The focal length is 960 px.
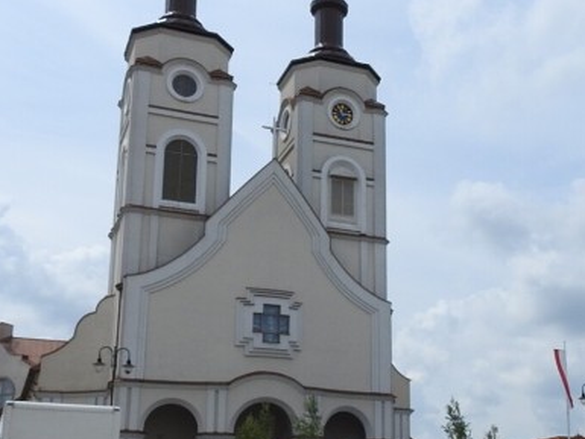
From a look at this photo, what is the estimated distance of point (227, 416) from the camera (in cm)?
4559

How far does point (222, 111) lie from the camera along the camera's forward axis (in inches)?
2116

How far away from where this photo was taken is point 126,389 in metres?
45.0

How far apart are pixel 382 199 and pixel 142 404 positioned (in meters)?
18.8

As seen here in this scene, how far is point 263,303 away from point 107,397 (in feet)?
29.5

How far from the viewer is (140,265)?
1953 inches

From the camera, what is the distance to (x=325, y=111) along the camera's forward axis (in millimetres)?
56164

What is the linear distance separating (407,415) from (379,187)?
13.2 metres

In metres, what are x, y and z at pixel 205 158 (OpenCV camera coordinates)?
(-4.60, -3.24, 52.88)

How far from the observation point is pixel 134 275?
4758cm

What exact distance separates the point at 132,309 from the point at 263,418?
27.3 feet

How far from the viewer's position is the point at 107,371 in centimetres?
4916

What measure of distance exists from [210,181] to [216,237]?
4112mm

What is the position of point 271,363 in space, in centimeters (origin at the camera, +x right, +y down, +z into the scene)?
(-105, 725, 4793)

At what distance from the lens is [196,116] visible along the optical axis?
5323 centimetres

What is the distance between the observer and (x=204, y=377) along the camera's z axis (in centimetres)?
4656

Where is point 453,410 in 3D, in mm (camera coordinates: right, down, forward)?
(8690, 10342, 50600)

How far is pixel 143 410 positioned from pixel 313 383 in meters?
8.69
